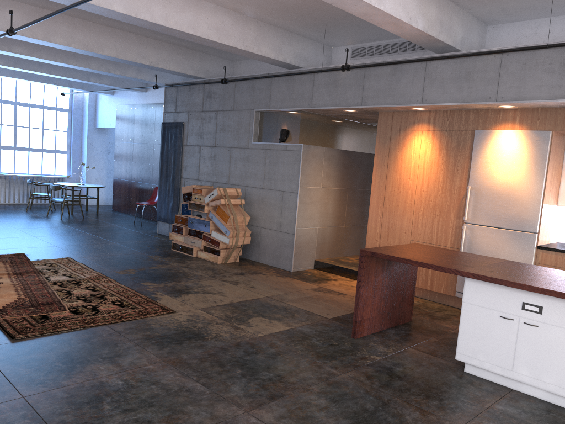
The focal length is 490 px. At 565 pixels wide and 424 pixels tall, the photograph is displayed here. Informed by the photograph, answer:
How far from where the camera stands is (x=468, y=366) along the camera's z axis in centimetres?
451

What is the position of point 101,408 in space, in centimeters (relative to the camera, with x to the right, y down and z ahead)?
(-138, 127, 335)

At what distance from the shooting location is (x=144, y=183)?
13.6 meters

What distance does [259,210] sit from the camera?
879cm

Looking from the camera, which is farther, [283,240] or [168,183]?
[168,183]

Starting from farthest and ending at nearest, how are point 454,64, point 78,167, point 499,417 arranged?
point 78,167, point 454,64, point 499,417

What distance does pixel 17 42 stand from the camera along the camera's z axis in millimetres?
9337

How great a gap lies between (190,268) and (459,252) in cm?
433

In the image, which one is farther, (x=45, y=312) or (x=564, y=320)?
(x=45, y=312)

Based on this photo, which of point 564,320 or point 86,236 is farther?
point 86,236

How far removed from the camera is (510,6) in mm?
6128

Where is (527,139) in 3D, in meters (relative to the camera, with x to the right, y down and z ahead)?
(2.76, -1.02, 6.02)

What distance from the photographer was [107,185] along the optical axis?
641 inches

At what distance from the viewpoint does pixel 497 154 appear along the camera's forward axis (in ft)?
20.6

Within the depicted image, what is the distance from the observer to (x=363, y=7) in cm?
512

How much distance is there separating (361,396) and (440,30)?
4.50 m

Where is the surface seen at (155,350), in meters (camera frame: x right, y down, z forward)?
(-1.34, 1.16, 4.42)

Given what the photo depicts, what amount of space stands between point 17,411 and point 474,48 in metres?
6.61

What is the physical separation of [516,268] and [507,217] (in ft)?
5.35

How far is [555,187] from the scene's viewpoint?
6.23 meters

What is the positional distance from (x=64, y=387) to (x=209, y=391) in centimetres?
106

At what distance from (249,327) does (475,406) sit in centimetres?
242

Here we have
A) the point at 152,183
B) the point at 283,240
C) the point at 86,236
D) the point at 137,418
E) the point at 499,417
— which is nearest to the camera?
the point at 137,418
